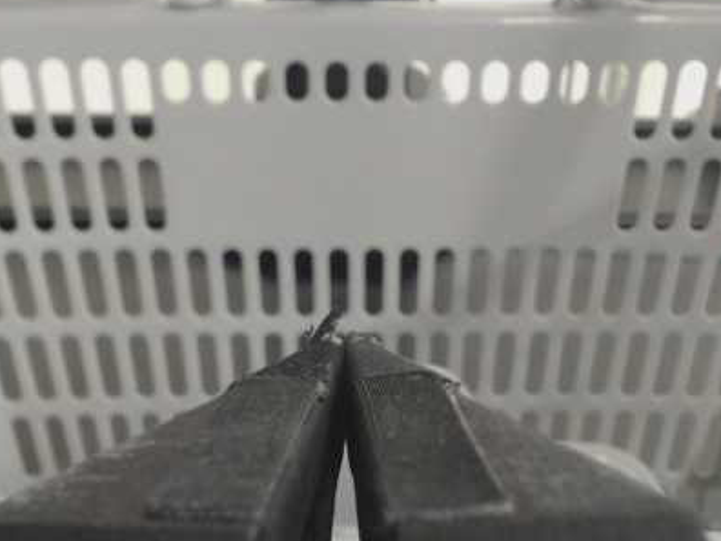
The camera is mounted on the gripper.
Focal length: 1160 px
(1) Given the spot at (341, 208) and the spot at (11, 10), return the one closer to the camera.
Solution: Should be the spot at (11, 10).
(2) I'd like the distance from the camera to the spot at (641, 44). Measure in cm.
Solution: I'd estimate 41.5cm.
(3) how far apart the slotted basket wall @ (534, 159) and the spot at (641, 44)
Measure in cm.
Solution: Roughly 6.3cm in a straight line.
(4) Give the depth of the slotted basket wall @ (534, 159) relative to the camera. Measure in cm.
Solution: About 45.6cm from the camera.
